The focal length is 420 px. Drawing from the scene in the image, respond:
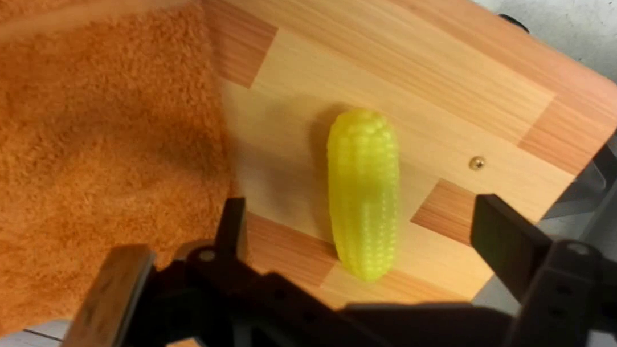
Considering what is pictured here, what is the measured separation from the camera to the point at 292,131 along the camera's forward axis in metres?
0.210

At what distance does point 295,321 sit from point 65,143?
147 mm

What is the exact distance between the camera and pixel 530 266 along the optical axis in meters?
0.126

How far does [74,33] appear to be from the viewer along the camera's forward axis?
16.2 cm

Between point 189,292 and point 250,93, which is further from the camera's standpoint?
point 250,93

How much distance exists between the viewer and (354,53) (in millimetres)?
195

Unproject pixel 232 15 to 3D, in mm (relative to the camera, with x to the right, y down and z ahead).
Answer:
(-33, -70, 182)

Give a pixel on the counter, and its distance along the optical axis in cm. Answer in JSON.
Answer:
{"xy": [429, 97], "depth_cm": 21.0}

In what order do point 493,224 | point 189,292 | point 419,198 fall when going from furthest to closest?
point 419,198
point 493,224
point 189,292

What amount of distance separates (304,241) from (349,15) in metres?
0.123

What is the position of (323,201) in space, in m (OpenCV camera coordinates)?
(0.008, 0.015, 0.229)

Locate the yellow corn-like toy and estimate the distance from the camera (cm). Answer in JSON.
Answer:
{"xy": [362, 194], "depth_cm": 20.0}

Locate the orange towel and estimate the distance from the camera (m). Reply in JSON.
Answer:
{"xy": [76, 131], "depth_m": 0.177}

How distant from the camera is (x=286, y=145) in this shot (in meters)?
0.212

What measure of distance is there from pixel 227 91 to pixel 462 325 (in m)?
0.147

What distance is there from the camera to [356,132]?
18.9 cm

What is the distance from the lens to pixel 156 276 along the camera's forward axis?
112 millimetres

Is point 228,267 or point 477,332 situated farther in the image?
point 228,267

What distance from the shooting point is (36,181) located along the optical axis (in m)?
0.183

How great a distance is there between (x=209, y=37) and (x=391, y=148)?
0.311ft
